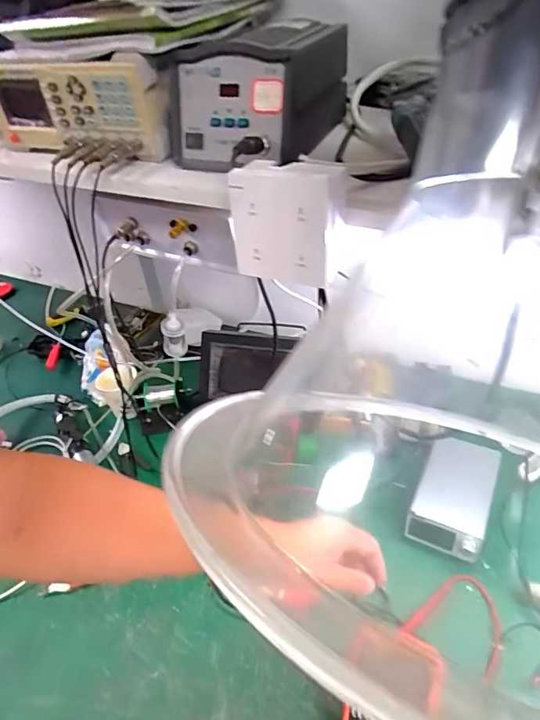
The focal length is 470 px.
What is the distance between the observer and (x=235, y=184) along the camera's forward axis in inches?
14.87

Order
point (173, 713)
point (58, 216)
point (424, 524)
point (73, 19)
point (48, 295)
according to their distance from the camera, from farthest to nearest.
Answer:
1. point (48, 295)
2. point (58, 216)
3. point (424, 524)
4. point (173, 713)
5. point (73, 19)

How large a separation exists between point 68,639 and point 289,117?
0.668m

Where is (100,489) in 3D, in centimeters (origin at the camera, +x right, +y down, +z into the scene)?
(-13.8, 10.5, 38.3)

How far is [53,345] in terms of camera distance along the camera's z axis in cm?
102.8

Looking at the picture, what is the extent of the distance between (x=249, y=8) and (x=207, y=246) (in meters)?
0.291

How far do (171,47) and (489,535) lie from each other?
678 millimetres

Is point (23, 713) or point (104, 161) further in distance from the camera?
point (23, 713)

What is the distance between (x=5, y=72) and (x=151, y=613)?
2.164 ft

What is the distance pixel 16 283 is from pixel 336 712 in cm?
130.0

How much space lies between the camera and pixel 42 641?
594 millimetres

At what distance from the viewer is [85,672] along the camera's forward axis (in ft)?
1.854

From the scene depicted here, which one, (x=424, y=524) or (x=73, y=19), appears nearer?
(x=73, y=19)

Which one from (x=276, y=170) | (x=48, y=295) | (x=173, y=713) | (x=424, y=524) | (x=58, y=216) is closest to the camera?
(x=276, y=170)

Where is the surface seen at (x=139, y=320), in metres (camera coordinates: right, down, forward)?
(-0.302, -0.092, 1.092)

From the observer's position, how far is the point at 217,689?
1.791ft

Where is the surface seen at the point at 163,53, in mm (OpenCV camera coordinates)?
(-100, -289, 445)

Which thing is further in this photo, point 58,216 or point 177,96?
point 58,216

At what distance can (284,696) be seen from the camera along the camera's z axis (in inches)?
20.97

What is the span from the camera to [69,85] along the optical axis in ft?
1.591

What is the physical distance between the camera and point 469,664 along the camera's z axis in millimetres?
583

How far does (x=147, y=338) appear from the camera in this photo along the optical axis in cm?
106.1

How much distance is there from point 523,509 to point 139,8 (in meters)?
0.702
